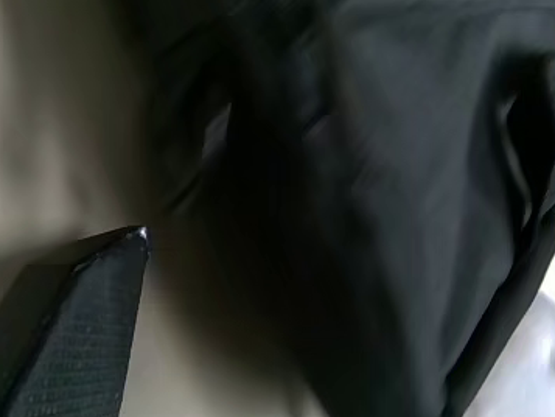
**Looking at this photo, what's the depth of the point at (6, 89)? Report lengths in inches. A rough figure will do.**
4

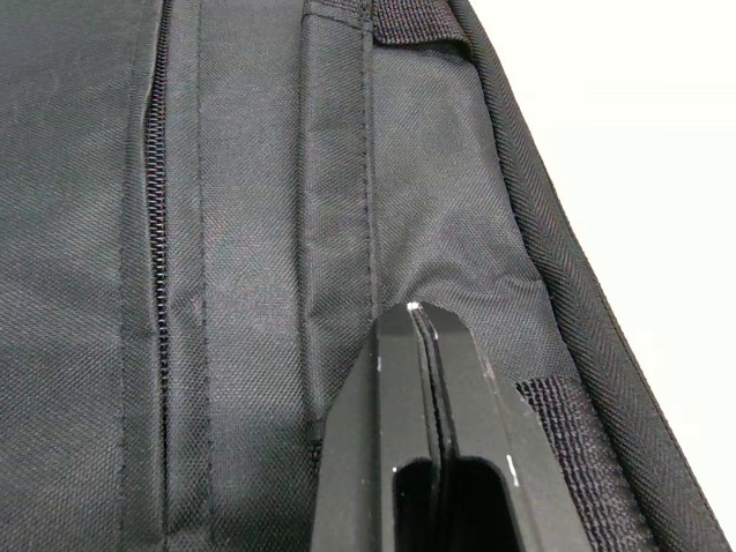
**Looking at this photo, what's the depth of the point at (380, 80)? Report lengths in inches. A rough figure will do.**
5

